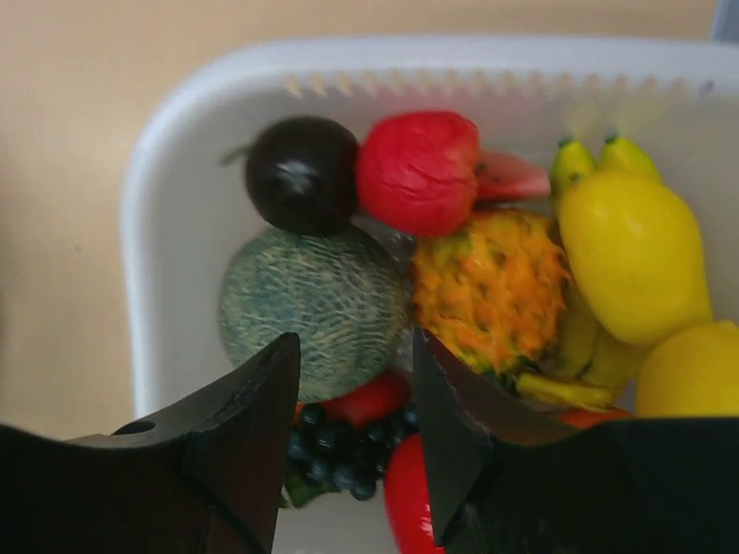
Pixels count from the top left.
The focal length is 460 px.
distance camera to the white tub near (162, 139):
8 in
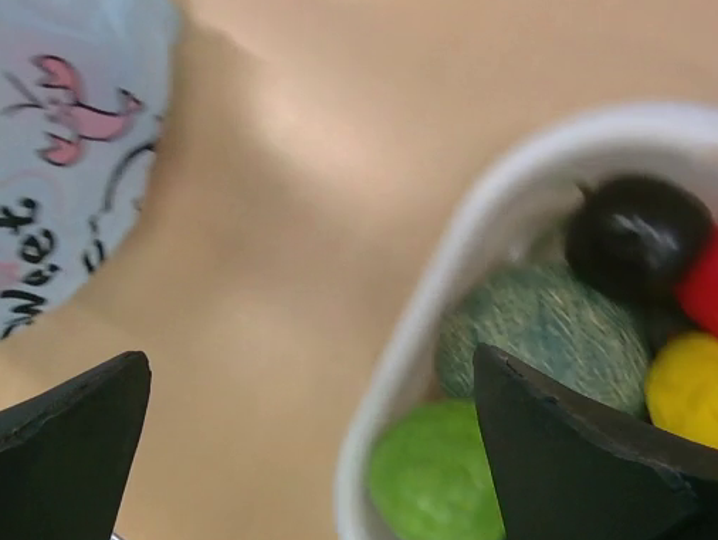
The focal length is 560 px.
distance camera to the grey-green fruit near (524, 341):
11 in
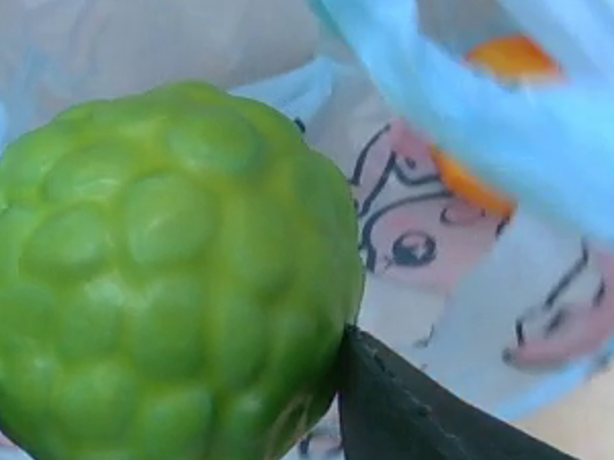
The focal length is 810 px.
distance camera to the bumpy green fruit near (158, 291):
5 in
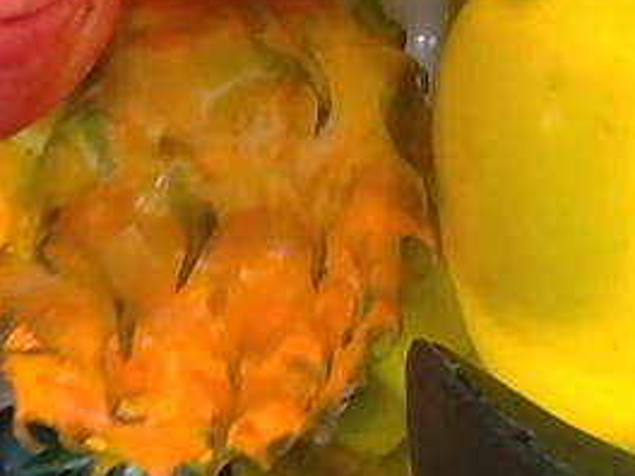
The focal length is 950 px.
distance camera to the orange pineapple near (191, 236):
6 in
